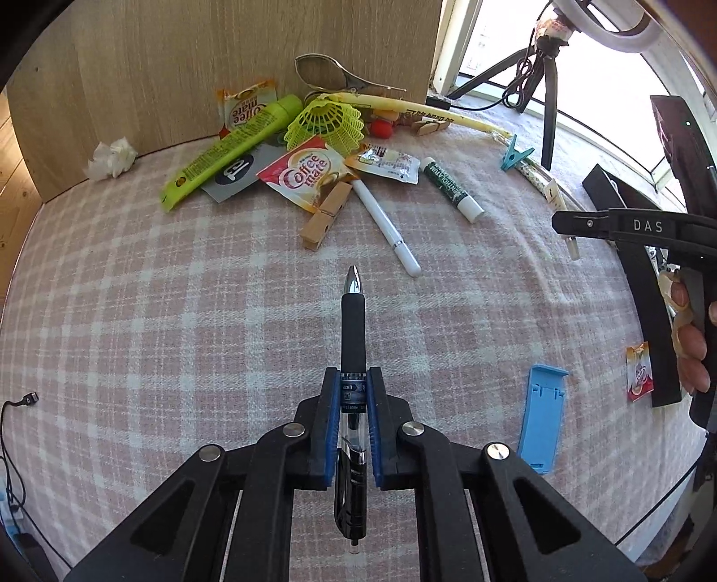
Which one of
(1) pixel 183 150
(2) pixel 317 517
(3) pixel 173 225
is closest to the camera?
(2) pixel 317 517

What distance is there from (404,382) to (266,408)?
0.077m

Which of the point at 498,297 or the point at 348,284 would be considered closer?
the point at 348,284

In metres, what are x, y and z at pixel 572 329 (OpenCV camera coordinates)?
(0.176, 0.022, 0.172)

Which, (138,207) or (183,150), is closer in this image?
(138,207)

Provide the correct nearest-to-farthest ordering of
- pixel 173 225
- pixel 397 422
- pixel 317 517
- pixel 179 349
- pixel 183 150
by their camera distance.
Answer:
1. pixel 397 422
2. pixel 317 517
3. pixel 179 349
4. pixel 173 225
5. pixel 183 150

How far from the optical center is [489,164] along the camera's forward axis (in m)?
0.236

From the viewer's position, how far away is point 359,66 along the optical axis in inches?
7.26

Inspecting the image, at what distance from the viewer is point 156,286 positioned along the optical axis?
0.155 m

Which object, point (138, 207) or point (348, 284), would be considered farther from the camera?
point (138, 207)

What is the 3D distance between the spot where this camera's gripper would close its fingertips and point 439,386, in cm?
5.5

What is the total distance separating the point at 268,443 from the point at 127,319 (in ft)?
0.515

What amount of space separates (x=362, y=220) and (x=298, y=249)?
0.050 meters

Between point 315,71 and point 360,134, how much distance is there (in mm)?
87

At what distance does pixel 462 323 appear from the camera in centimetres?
16.6

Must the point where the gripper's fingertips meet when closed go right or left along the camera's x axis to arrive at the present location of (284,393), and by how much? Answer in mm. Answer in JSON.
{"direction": "left", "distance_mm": 38}

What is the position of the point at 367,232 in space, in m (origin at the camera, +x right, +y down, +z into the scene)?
(0.009, -0.048, 0.184)

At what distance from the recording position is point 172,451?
118 millimetres

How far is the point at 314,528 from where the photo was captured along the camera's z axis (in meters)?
0.112

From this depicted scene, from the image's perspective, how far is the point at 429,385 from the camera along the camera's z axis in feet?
0.489

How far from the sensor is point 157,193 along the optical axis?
18.6cm

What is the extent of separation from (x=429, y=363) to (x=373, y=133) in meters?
0.210

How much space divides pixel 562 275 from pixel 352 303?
0.197 metres

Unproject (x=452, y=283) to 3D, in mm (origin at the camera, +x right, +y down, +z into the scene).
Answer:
(65, -13, 175)

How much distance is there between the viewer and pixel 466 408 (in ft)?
0.478

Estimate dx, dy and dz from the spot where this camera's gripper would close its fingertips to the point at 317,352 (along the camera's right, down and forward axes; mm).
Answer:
(-21, -7, 21)

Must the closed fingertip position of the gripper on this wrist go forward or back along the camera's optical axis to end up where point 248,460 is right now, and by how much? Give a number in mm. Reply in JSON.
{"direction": "back", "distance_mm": 66}
